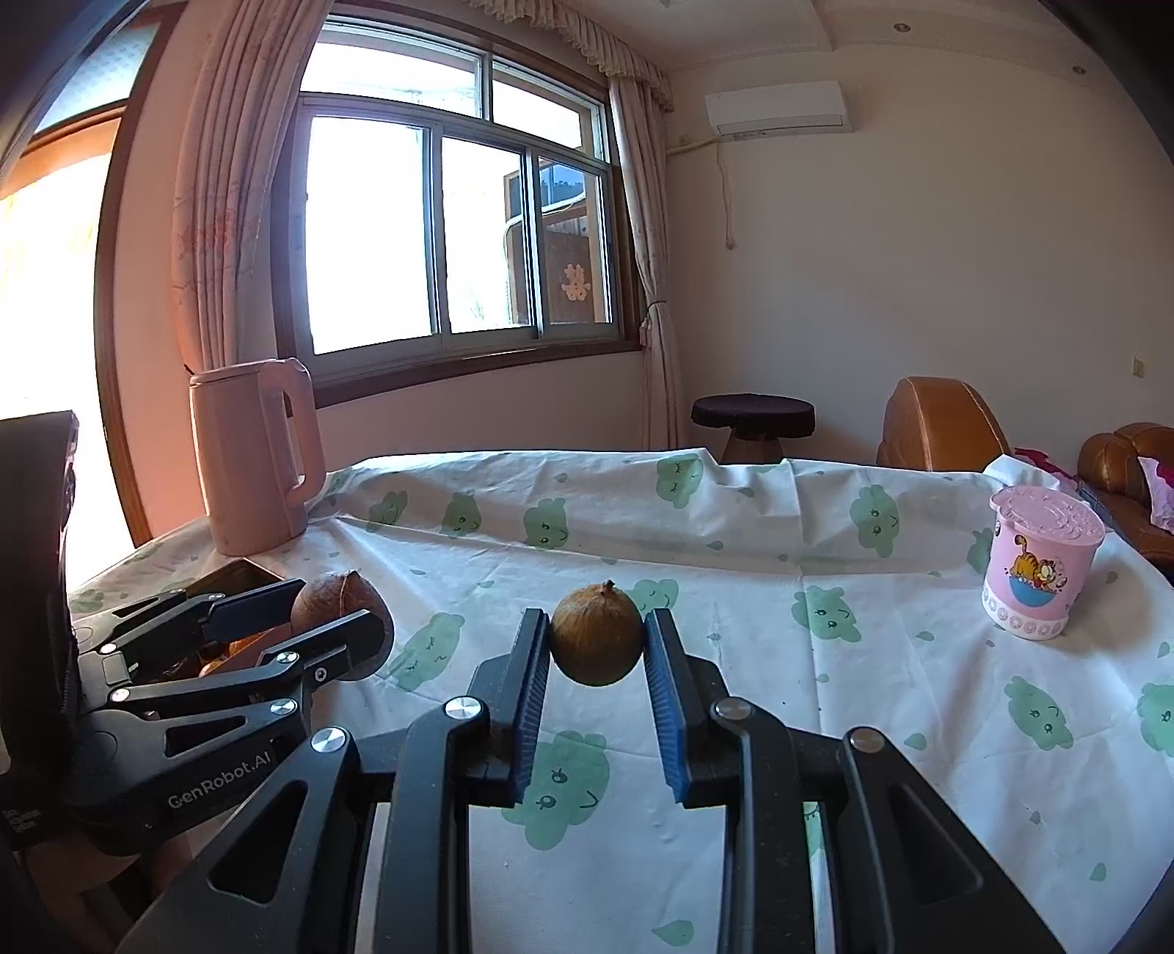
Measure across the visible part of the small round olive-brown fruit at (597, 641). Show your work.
Real size ≈ 2.7 cm
Endpoints: (583, 588), (609, 684)
Size in the image = √((609 − 583)² + (684 − 588)²) = 99 px
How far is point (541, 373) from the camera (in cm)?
180.3
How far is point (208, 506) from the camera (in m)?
0.400
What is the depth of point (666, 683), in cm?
8.9
